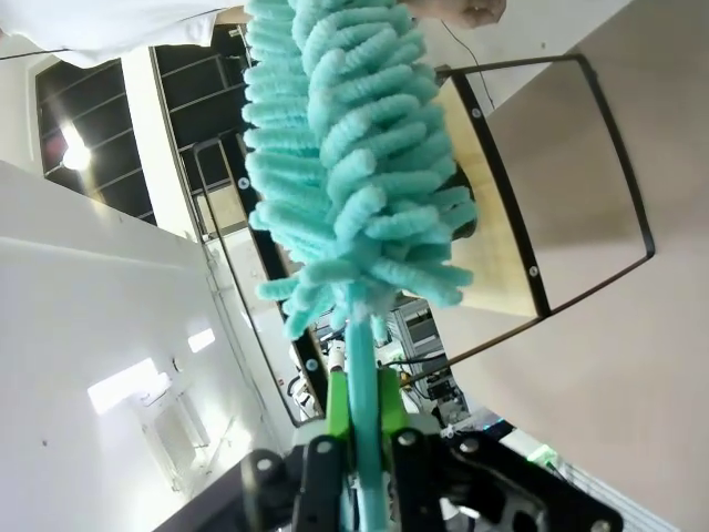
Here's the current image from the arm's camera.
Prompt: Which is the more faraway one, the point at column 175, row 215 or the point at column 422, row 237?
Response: point at column 175, row 215

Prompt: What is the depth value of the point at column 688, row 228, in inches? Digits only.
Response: 10.3

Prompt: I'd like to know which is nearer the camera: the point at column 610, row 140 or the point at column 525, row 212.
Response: point at column 610, row 140

